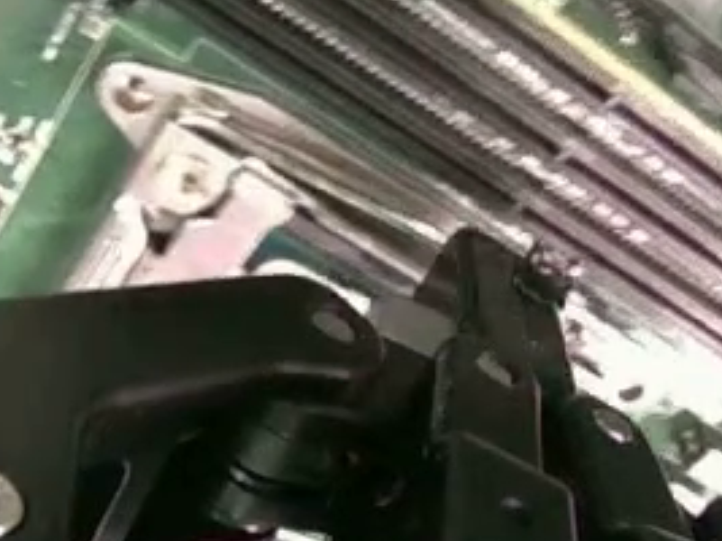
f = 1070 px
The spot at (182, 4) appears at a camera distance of 6 in.
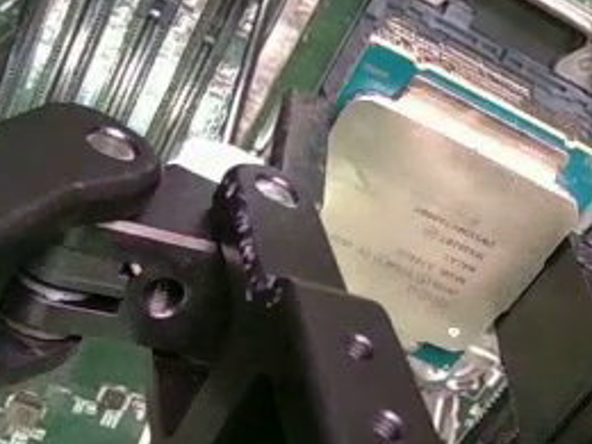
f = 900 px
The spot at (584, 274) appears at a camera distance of 5 in.
